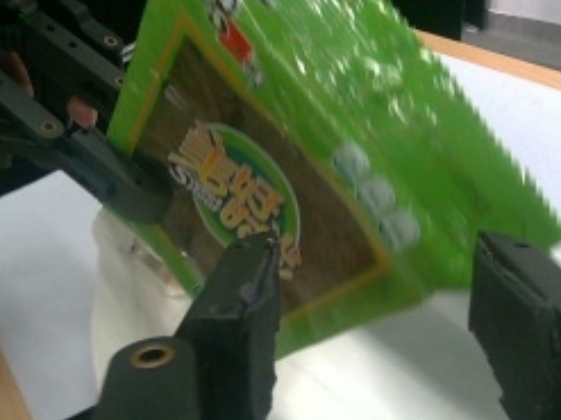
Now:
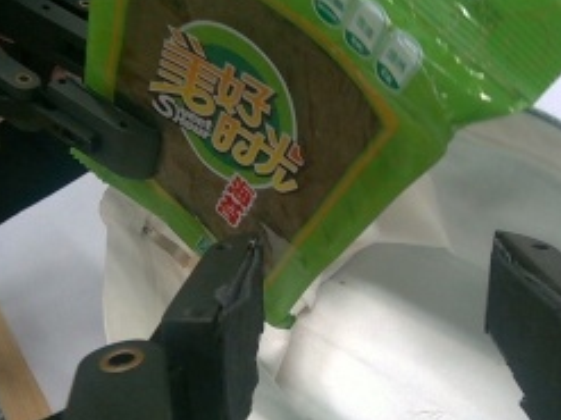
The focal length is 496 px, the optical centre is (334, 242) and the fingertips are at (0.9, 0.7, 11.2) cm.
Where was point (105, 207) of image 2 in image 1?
[98, 227]
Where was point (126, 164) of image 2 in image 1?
[134, 212]
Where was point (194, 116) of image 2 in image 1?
[206, 191]
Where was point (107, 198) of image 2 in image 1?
[101, 218]
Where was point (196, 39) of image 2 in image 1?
[220, 138]
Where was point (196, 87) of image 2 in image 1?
[213, 171]
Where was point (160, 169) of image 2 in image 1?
[166, 218]
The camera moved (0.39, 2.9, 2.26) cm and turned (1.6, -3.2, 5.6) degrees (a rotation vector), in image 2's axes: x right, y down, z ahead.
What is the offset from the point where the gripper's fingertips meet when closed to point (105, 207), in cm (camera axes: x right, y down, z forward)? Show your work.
In image 1: (98, 227)
Lens distortion: small
Without the rotation = (98, 227) rotated by (-1.6, 3.2, -5.6) degrees = (131, 262)
Shift in y = 262 - 207 = 55 px
Pixels from centre = 262 - 242 = 20 px
Depth = (focal length × move down - pixels from centre × move ahead) / shift = (496 × 2.9 - 20 × 2.26) / 55 = (1438.4 - 45.2) / 55 = 1393.2 / 55 = 25.3 cm
Right of the camera = (x - centre x) × depth / focal length = (105 - 334) × 25.3 / 496 = -11.7 cm
Down from the camera = (y - centre y) × depth / focal length = (207 - 242) × 25.3 / 496 = -1.8 cm
From the fingertips = (right, down, depth) - fingertips = (-11.7, -1.8, 25.3) - (0.9, 0.7, 11.2) = (-12.6, -2.5, 14.1) cm
Is that point where the fingertips would close? no
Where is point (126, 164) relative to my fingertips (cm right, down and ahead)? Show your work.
In image 1: (134, 212)
Lens distortion: small
Without the rotation = (134, 212) rotated by (-1.6, 3.2, -5.6) degrees = (164, 244)
Shift in y = 244 - 164 = 80 px
Pixels from centre = 244 - 242 = 2 px
Depth = (focal length × move down - pixels from centre × move ahead) / shift = (496 × 2.9 - 2 × 2.26) / 80 = (1438.4 - 4.52) / 80 = 1433.88 / 80 = 17.9 cm
Right of the camera = (x - centre x) × depth / focal length = (126 - 334) × 17.9 / 496 = -7.5 cm
Down from the camera = (y - centre y) × depth / focal length = (164 - 242) × 17.9 / 496 = -2.8 cm
From the fingertips = (right, down, depth) - fingertips = (-7.5, -2.8, 17.9) - (0.9, 0.7, 11.2) = (-8.4, -3.5, 6.7) cm
Is that point where the fingertips would close? no
